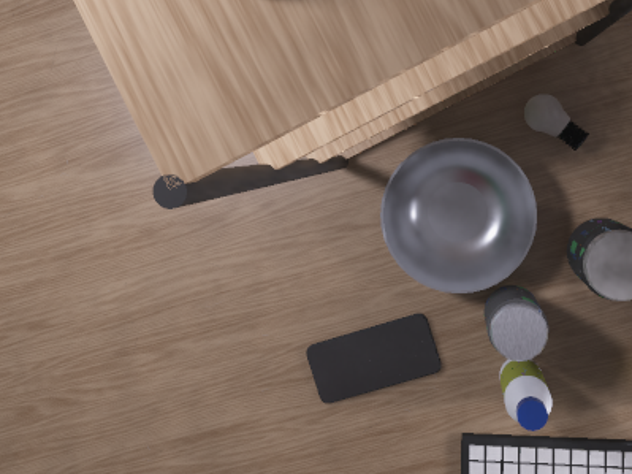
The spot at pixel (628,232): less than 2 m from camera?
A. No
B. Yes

B. Yes

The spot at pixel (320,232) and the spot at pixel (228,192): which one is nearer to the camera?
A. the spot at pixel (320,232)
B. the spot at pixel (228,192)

B. the spot at pixel (228,192)

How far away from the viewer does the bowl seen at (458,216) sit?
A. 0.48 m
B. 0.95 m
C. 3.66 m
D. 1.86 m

B. 0.95 m

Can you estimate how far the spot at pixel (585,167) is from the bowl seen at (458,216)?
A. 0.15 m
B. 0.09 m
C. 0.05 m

A. 0.15 m

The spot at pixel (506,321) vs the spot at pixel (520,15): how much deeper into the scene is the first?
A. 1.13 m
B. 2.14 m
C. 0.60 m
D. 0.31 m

D. 0.31 m

